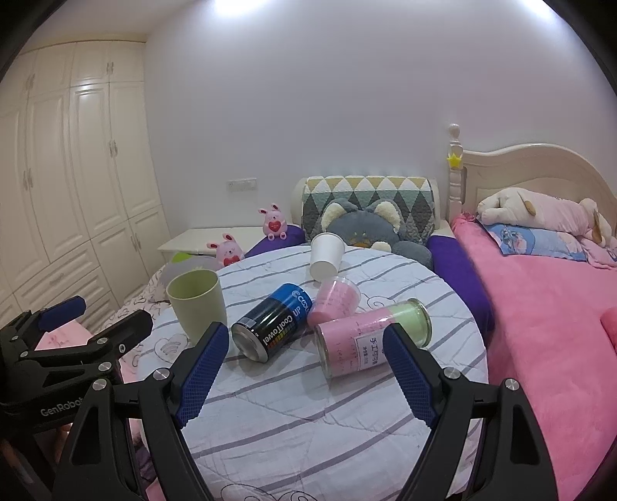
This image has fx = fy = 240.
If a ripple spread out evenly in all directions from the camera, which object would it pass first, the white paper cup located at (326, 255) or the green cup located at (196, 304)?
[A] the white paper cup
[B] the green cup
[B] the green cup
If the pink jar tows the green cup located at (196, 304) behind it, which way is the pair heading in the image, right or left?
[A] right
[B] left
[A] right
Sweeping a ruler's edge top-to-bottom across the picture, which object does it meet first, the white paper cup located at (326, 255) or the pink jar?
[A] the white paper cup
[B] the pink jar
[A] the white paper cup
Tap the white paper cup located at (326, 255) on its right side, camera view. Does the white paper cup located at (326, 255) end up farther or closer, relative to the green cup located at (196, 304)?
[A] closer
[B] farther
[A] closer
